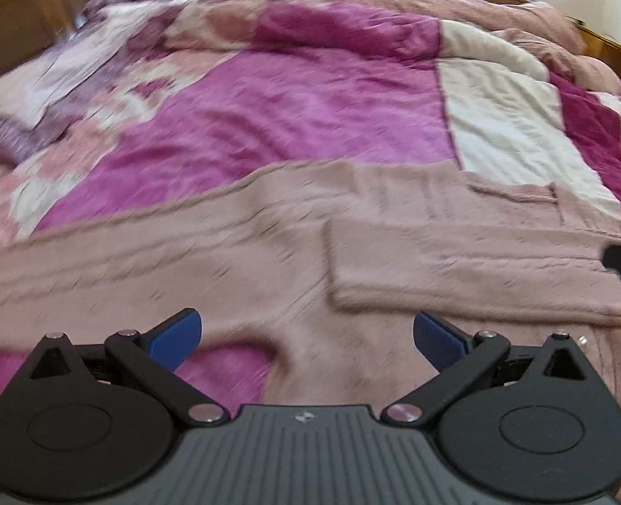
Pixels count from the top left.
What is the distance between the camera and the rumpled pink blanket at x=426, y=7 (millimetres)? about 791 mm
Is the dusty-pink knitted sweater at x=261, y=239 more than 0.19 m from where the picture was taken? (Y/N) Y
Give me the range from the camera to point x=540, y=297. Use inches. about 8.7 in
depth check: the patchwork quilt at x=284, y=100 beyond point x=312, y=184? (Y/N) Y
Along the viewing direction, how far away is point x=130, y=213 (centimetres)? about 25.6 cm
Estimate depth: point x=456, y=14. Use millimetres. about 784 mm
